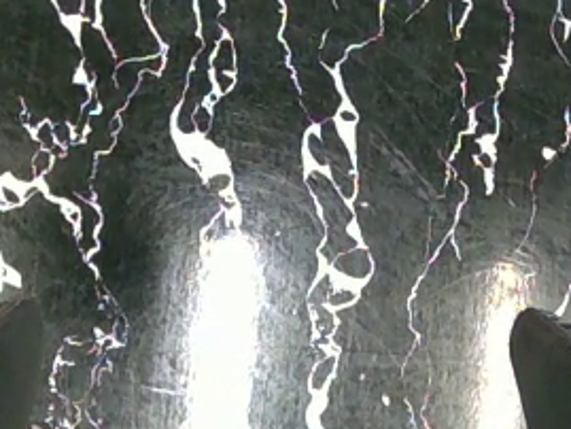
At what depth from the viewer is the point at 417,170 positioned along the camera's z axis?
0.36 m

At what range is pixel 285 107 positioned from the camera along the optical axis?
341 mm

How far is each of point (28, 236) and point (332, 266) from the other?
12.2 cm

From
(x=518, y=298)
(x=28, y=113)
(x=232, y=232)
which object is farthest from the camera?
(x=518, y=298)

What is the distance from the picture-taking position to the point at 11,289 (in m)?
0.31

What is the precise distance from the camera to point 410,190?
1.166 feet

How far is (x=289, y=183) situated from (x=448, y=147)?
74mm

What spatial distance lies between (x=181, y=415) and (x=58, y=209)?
0.309 ft

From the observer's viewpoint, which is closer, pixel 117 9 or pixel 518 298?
pixel 117 9

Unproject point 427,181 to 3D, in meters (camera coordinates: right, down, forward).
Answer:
(0.061, -0.014, 0.358)

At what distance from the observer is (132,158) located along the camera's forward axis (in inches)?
12.75

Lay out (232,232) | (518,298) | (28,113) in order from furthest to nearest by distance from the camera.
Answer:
(518,298) → (232,232) → (28,113)

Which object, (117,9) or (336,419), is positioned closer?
(117,9)

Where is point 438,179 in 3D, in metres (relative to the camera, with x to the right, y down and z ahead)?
(0.066, -0.015, 0.359)

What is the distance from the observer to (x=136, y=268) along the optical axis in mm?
324

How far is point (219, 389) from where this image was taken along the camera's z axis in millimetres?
332

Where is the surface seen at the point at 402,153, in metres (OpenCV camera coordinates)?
(0.050, -0.026, 0.355)

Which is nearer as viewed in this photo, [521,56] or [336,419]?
[336,419]

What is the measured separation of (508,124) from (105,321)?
0.19 meters

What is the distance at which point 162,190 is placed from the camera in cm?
32.7

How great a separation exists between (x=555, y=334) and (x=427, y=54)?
0.24 meters

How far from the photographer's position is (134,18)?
32.5 cm

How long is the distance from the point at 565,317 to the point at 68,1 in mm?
254
